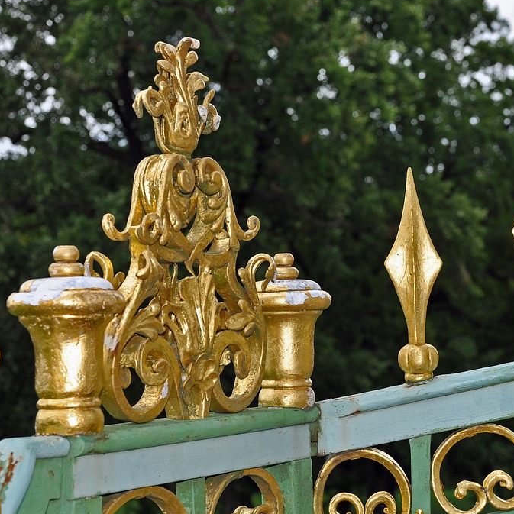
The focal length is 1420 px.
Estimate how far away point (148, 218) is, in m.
1.83
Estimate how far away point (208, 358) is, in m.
1.89
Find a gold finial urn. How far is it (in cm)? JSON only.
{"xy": [66, 341], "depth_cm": 170.7}
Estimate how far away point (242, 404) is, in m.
1.93
